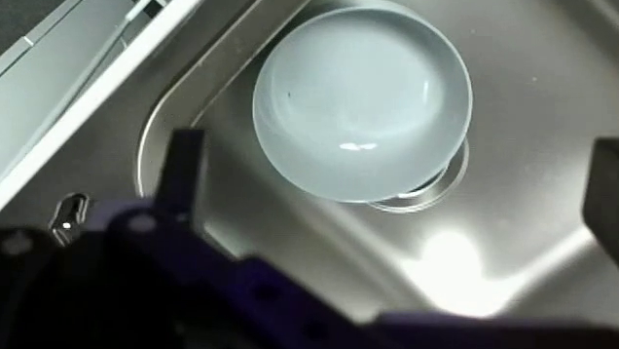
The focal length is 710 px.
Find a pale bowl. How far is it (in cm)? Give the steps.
Location: (363, 101)
Opposite edges: (305, 191), (420, 18)
Span in the image = sqrt((420 - 305)^2 + (191 - 18)^2) = 208 px
True span: about 17.7 cm
Depth = focal length * true span / span in the image = 710 * 17.7 / 208 = 60.4 cm
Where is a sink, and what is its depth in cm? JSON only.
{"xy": [554, 2], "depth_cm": 59.7}
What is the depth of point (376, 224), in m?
0.692
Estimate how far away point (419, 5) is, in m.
0.612
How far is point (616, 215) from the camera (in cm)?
14.8
